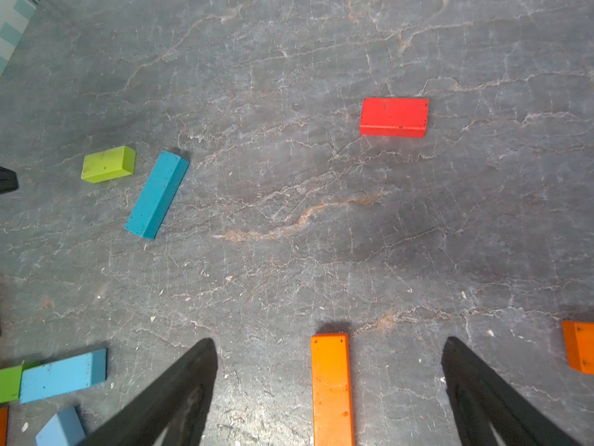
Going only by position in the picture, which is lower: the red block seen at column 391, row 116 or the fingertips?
the fingertips
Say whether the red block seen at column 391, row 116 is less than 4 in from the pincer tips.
no
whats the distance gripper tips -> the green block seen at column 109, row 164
around 13.8 in
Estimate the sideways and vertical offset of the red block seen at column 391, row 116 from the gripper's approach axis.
right 2.2 in / up 2.4 in
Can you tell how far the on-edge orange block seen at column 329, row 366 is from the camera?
around 7.6 in
